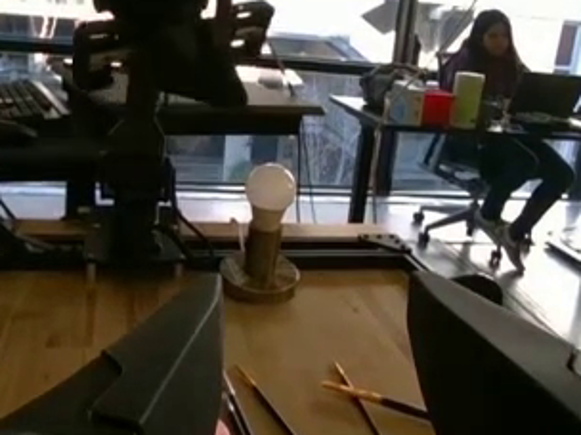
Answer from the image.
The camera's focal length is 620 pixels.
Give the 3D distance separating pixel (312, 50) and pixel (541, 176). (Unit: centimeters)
148.2 centimeters
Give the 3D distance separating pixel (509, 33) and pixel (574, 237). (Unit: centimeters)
149.7 centimeters
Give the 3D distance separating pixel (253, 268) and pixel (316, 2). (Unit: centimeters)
318.5 centimeters
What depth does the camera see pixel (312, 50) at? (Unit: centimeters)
369.6 centimeters
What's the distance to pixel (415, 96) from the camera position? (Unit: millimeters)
2465 millimeters
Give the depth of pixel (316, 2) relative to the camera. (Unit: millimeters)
3625 millimeters
